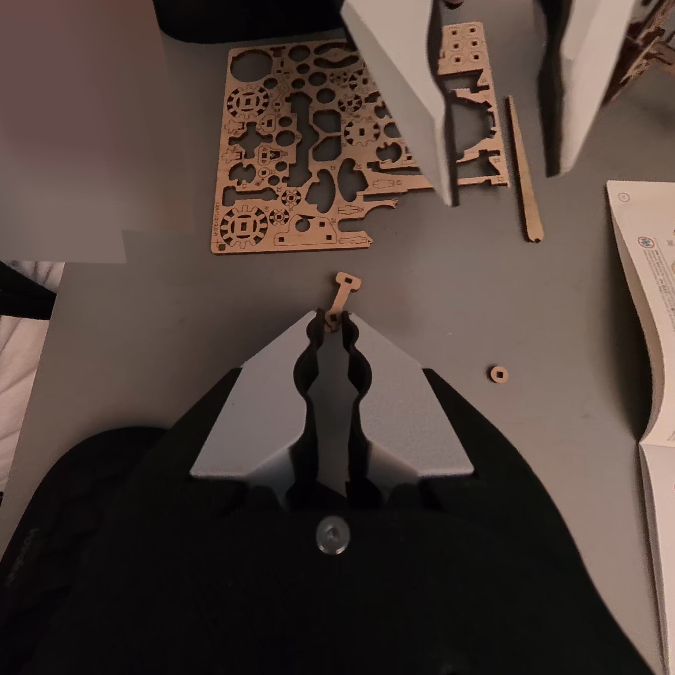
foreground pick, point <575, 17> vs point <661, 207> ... Point <575, 17>.
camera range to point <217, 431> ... 0.073 m.
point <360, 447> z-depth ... 0.072 m.
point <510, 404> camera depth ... 0.148 m.
